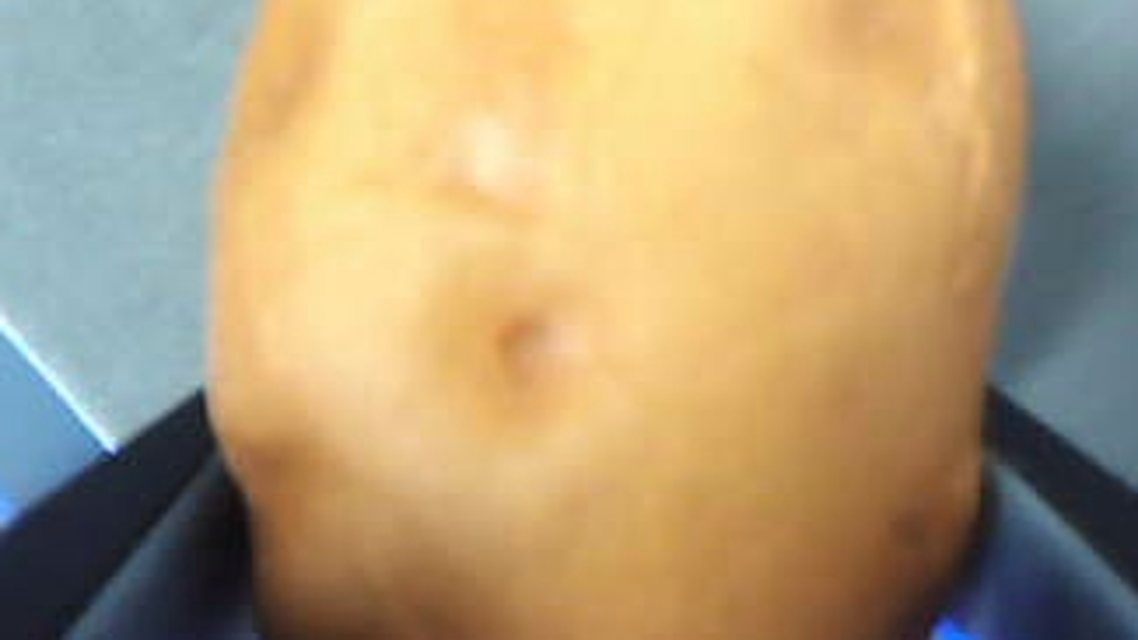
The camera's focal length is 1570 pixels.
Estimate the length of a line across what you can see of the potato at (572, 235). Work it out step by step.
Actual size ≈ 5.1 cm
Endpoints: (219, 188), (1000, 292)
Apparent size = √((1000 − 219)² + (292 − 188)²) = 788 px
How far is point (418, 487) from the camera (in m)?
0.090
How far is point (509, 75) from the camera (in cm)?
9.1
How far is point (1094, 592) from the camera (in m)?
0.095
